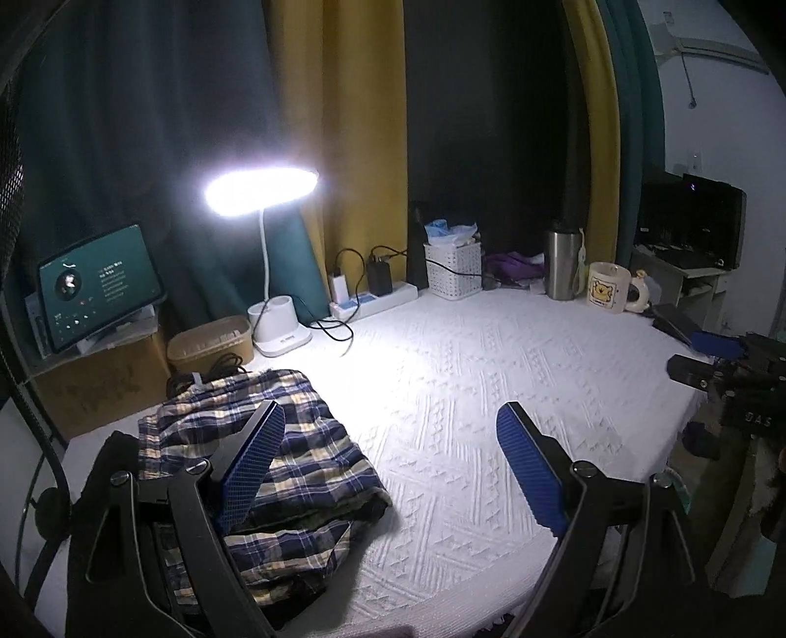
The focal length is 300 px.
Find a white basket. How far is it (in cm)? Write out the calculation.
Location: (451, 286)
Opposite edges: (427, 272), (481, 270)
Apparent span = √((481 − 427)² + (272 − 270)²) = 54 px
True span ≈ 12.0 cm
Depth = focal length × true span / apparent span = 300 × 12.0 / 54 = 66.7 cm
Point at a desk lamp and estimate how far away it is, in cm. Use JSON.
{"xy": [236, 193], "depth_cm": 33.0}
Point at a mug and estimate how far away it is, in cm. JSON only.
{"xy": [609, 280], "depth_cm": 47.1}
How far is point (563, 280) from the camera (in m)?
0.553
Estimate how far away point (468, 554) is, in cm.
19.4
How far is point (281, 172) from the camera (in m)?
0.358
